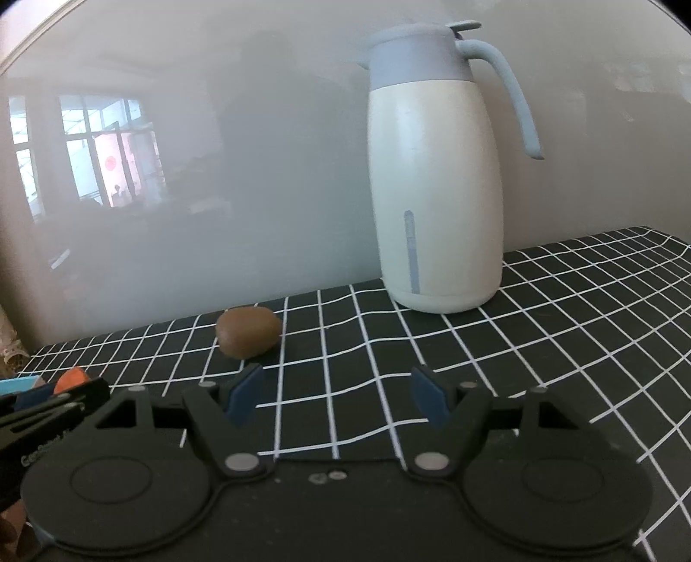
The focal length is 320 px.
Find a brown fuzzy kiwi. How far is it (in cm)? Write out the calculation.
Pixel: (248, 333)
Edges: (215, 333), (281, 333)
Size in pixels = 281 − 215 = 66 px
Real size ≈ 6.0 cm
Depth = focal length × real size ÷ size in pixels = 320 × 6.0 ÷ 66 = 29.1 cm
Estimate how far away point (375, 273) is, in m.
0.405
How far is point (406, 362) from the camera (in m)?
0.247
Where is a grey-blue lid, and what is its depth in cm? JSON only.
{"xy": [420, 59], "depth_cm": 20.1}
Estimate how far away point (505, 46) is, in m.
0.283
